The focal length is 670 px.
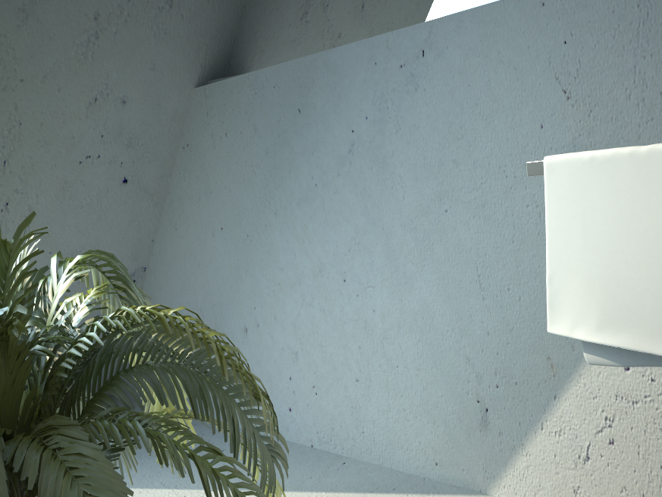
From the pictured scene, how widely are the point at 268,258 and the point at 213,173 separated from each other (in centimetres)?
37

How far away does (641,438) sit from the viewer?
1477 mm

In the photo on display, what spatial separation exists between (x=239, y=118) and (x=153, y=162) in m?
0.41

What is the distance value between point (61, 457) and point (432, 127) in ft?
3.69

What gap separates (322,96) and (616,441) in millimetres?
1165

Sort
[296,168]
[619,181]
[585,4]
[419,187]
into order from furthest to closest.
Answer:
[296,168]
[419,187]
[585,4]
[619,181]

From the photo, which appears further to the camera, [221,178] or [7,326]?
[221,178]

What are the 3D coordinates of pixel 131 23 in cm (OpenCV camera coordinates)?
(-59, -67, 199)

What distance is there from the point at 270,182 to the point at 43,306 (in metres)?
0.92

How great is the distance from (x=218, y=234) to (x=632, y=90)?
1441 millimetres

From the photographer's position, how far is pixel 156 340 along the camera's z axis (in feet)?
4.21

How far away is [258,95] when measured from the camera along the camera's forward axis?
209 cm

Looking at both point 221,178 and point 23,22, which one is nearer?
point 23,22

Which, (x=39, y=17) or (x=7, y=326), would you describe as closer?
(x=7, y=326)

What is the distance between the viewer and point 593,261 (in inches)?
49.9

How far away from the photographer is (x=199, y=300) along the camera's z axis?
250 centimetres

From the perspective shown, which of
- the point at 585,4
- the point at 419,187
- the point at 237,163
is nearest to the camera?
the point at 585,4

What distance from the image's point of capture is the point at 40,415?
1.24 m

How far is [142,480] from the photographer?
2.14 m

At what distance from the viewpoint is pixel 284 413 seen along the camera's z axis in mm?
2285

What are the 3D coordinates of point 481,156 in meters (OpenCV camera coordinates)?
(0.36, -0.22, 1.61)

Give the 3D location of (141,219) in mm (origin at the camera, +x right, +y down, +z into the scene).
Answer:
(-708, -108, 2509)

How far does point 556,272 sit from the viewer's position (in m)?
1.32
